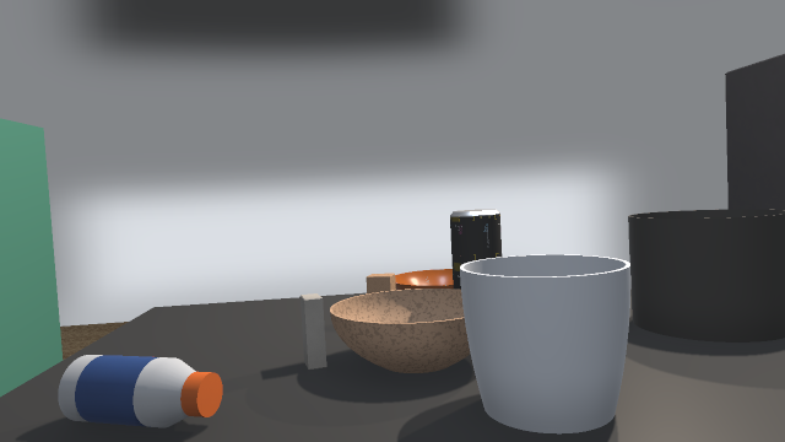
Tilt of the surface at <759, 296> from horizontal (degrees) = 89
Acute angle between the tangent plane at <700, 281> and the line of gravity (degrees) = 1
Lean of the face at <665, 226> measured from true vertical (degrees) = 0
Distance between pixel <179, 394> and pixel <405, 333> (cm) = 16.9
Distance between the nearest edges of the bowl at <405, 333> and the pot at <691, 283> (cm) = 17.3
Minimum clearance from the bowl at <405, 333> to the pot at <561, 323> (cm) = 1.7
